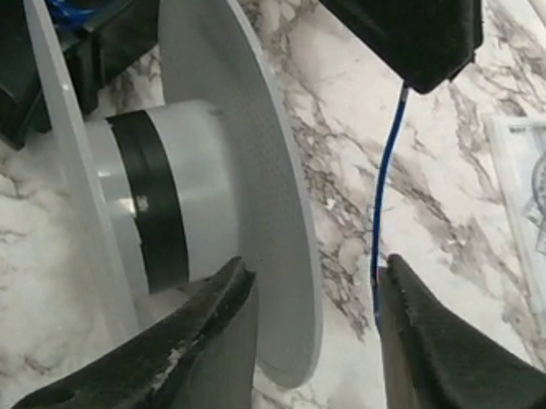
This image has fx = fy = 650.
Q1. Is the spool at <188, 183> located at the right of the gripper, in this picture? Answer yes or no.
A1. No.

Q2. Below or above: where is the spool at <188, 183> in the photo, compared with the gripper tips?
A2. Above.

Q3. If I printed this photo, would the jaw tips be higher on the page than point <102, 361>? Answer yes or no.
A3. Yes.

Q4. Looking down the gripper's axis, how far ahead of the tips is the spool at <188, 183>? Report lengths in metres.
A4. Roughly 0.088 m.

